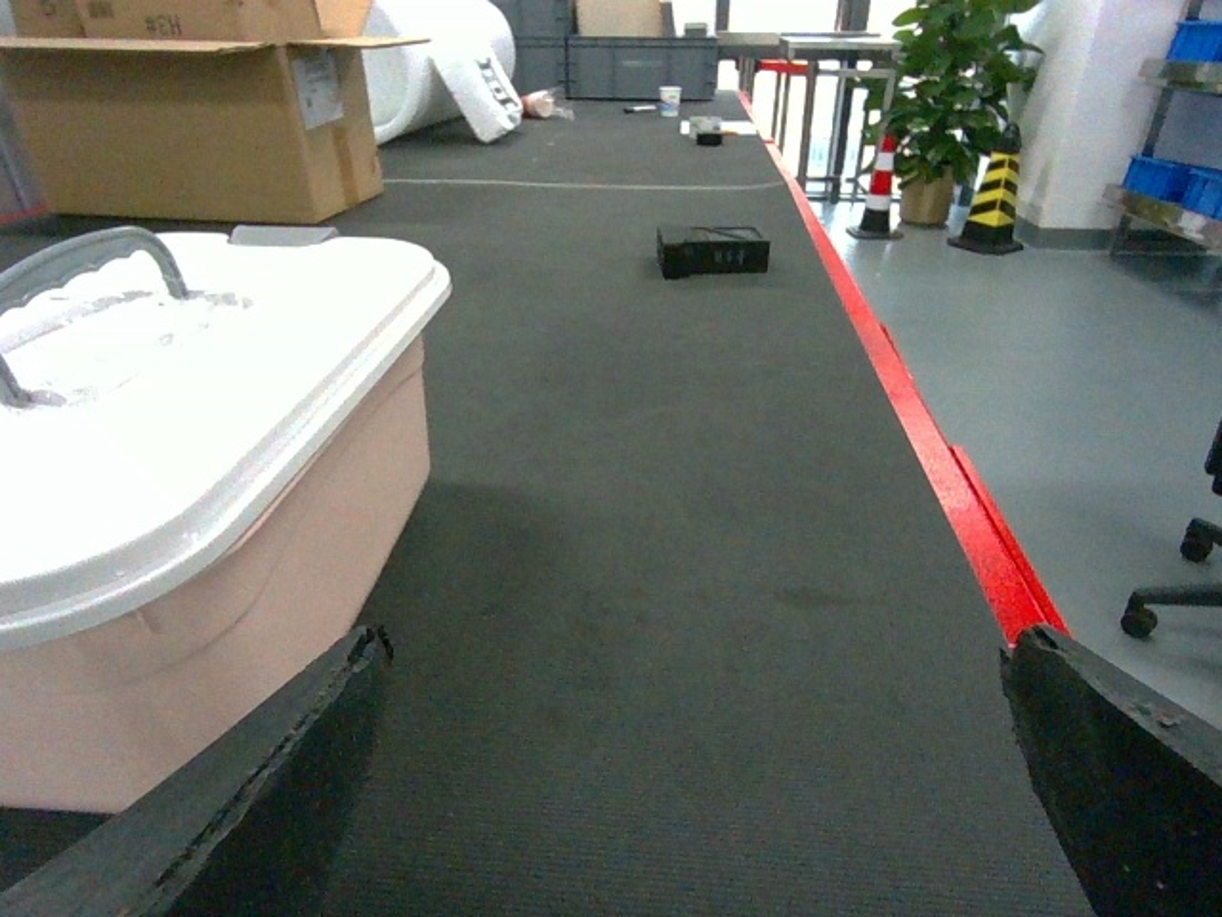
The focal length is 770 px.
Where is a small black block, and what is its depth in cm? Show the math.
Position in the image: (711, 251)
Opposite edges: (657, 253), (768, 253)
Size in the image = 768 − 657 = 111 px
True size ≈ 14.4 cm
Depth = focal length × true size / size in the image = 770 × 14.4 / 111 = 99.9 cm
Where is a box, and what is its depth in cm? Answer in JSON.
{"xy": [212, 593], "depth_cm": 25.7}
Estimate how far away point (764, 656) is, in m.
0.397
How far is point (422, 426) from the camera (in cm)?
48.7
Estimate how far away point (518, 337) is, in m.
0.791
